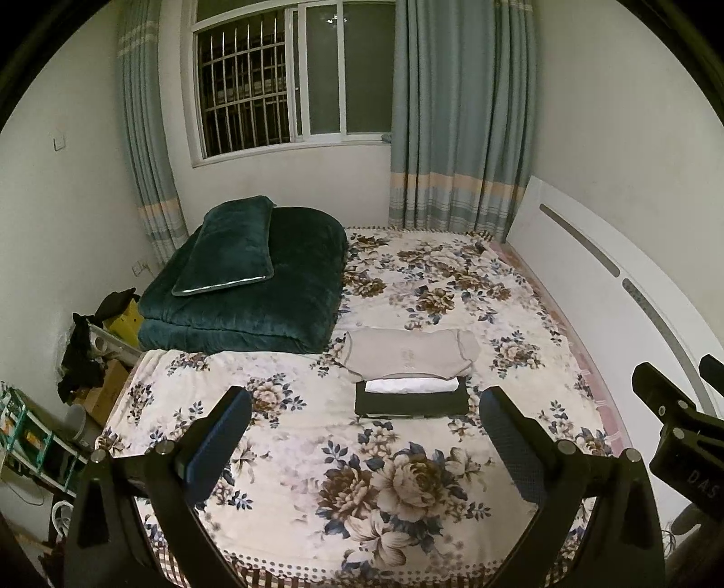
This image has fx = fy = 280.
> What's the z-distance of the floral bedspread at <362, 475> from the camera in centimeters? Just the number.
57.0
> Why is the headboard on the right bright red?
The headboard isn't red; it is white with grey strips.
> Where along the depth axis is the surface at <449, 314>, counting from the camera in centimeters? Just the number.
98.8
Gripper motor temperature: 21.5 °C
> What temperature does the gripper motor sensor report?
21.5 °C
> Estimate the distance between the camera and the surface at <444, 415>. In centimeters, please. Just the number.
68.8
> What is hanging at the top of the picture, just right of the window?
A long blue-grey curtain
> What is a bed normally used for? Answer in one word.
Sleeping
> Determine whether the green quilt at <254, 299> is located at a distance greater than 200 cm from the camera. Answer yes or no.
no
